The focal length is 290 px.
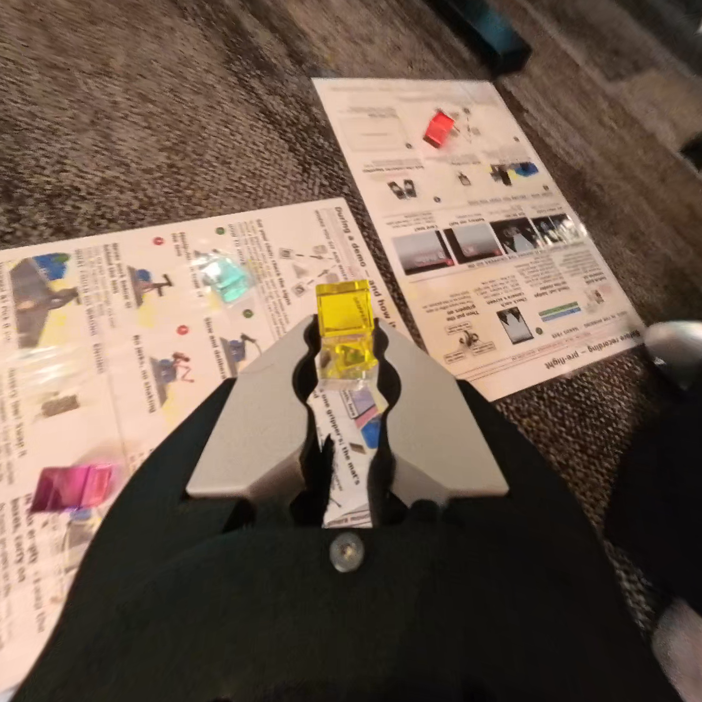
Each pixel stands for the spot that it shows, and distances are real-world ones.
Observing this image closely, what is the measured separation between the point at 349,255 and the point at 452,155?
0.22 metres

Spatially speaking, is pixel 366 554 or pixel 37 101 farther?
pixel 37 101

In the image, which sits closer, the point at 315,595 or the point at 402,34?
the point at 315,595

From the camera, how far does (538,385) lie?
292 mm

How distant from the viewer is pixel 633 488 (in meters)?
0.26

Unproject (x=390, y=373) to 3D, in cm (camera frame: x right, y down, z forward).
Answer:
(1.4, 0.8, 10.2)

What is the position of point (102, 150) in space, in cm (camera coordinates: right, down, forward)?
(-23.3, -18.8, 27.6)

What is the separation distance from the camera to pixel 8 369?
0.676ft

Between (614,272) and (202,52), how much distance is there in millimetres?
563

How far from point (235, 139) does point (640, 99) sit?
726 mm

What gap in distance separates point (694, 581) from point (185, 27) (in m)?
0.72

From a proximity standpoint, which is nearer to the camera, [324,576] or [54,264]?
[324,576]

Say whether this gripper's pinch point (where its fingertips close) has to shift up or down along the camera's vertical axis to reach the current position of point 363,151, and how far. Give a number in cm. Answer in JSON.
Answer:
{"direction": "up", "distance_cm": 21.9}

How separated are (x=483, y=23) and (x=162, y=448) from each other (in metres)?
0.69

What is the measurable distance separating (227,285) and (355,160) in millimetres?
211

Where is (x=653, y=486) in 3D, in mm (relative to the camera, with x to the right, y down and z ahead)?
(253, 114, 247)

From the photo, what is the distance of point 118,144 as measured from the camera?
0.925 ft

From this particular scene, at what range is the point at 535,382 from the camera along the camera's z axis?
28.9cm

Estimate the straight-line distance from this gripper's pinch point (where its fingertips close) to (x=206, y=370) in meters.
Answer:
0.14

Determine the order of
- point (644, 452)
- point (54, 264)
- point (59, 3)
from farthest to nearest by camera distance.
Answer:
point (59, 3) > point (644, 452) > point (54, 264)

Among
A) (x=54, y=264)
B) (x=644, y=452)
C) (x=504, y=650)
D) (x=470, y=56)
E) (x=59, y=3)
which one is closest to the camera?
(x=504, y=650)

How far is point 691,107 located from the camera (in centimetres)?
57.1

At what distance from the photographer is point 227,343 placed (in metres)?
0.24

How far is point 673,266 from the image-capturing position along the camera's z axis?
0.40 metres

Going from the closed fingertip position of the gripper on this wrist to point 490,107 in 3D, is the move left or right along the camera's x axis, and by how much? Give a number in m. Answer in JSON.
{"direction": "right", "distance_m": 0.202}

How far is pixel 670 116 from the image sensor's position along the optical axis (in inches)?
21.32

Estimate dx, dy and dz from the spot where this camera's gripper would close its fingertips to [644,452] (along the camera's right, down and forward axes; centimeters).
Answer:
(27.0, 10.9, 11.9)
